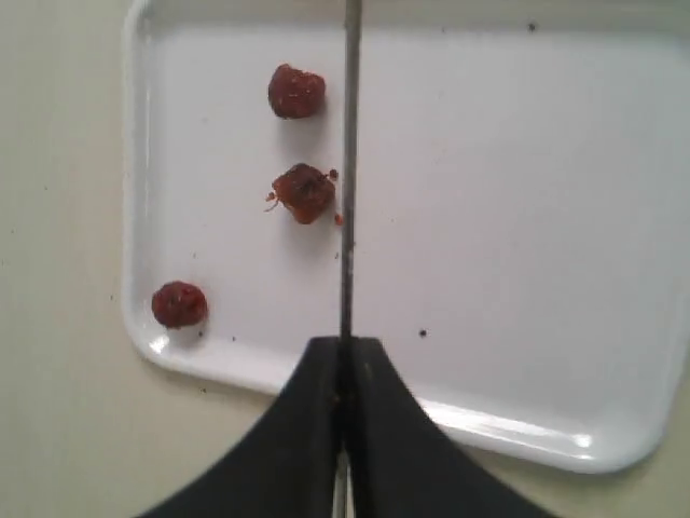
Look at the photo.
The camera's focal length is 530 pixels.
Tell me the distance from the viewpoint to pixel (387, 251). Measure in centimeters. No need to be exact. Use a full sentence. The depth of pixel (387, 251) is 24 centimeters.
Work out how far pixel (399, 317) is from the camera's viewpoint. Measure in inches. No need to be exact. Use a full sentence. From the lens, pixel (399, 317) is about 10 inches away.
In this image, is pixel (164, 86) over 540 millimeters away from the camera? no
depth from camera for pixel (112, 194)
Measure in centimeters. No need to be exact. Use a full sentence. Pixel (112, 194) is at a depth of 29 centimeters.
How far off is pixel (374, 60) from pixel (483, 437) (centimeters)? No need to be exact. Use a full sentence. The distance from pixel (483, 437) to pixel (374, 60) is 17 centimeters.
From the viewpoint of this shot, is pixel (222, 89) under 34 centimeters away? yes
